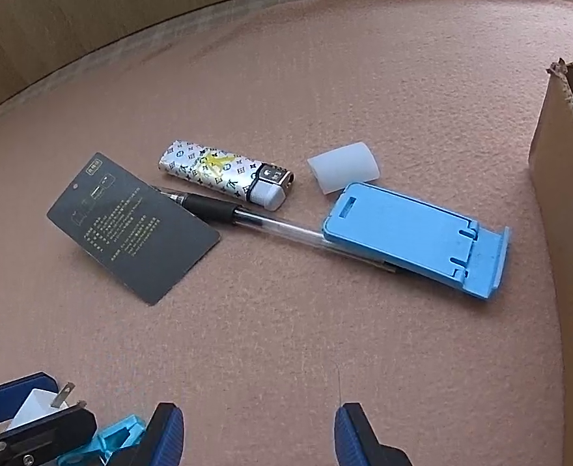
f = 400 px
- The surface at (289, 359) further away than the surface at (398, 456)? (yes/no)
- yes
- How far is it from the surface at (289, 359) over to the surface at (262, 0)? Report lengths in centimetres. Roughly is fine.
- It comes to 31 cm.
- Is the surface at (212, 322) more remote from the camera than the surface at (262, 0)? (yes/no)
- no
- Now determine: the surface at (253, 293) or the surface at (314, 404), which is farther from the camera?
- Probably the surface at (253, 293).
